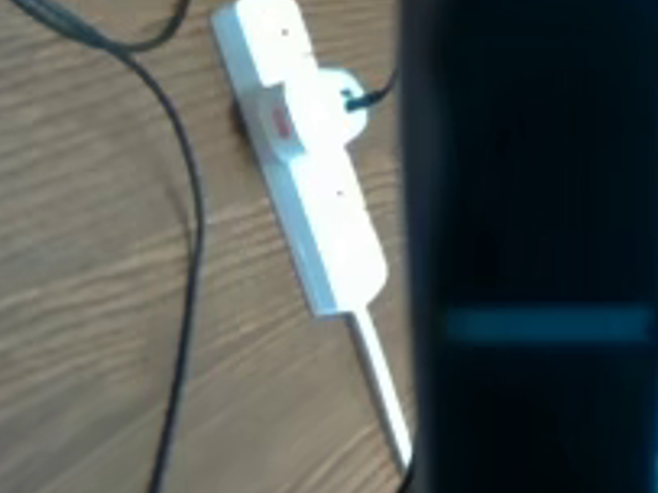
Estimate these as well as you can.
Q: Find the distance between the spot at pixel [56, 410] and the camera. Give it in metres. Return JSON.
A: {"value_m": 0.543}
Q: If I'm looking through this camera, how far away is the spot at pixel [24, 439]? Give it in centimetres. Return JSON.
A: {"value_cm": 52.7}
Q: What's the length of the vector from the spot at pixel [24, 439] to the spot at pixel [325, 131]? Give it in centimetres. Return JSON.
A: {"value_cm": 23.6}
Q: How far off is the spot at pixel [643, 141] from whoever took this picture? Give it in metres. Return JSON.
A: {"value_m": 0.046}
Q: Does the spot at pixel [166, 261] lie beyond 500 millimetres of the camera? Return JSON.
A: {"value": true}
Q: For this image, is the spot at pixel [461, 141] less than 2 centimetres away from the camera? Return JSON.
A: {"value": false}
